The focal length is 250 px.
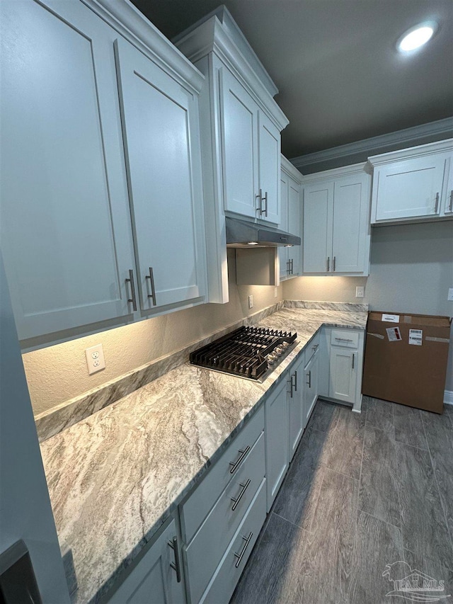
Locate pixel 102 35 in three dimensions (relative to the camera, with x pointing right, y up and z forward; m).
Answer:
(-0.40, 0.87, 0.80)

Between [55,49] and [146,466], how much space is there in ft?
4.23

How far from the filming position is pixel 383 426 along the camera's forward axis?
233 cm

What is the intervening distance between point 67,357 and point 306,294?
2735 mm

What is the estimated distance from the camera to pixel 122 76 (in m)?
0.86

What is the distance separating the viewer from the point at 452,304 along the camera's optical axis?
2.45 m

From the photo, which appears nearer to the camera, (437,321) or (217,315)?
(217,315)

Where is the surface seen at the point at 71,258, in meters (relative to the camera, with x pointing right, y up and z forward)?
(-0.47, 0.13, 0.75)

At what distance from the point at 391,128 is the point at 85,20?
2716mm

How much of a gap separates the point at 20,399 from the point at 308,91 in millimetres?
2433

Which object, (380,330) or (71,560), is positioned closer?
(71,560)

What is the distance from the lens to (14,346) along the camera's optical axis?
378mm

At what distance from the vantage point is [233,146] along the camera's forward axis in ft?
4.33

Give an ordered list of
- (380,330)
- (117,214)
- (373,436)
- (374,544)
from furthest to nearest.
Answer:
(380,330) → (373,436) → (374,544) → (117,214)

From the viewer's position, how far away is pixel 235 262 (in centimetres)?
213

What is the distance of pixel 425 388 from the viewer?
2.49 m

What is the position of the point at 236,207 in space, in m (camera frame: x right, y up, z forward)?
(0.06, 0.53, 1.36)

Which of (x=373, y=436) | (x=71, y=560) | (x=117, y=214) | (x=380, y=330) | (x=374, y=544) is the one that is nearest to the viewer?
(x=71, y=560)

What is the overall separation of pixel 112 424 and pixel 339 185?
2809 millimetres

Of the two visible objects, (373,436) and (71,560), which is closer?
(71,560)

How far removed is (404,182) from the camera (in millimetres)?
2225

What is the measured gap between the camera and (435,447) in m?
2.05

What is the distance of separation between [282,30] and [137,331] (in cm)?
182
